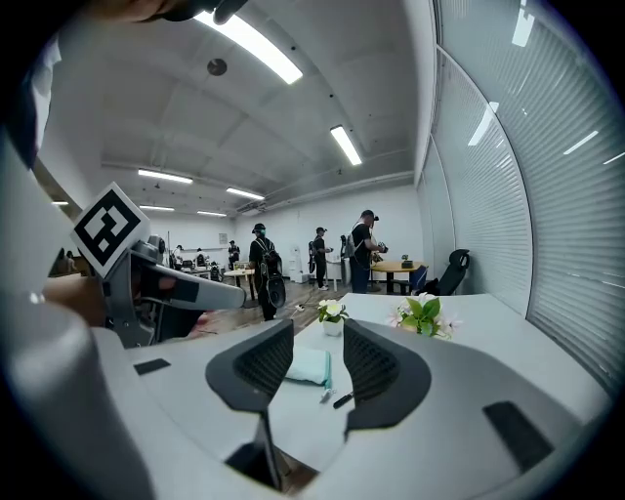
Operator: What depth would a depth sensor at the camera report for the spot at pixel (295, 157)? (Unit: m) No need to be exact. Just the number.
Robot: 3.5
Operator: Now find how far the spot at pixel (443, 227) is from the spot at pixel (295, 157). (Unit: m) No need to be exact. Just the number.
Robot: 3.6
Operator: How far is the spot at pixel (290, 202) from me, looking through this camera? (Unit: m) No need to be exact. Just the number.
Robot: 4.9
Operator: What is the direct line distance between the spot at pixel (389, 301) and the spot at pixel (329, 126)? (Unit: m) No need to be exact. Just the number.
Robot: 3.3
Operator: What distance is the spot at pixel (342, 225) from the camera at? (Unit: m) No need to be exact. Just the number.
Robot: 4.2
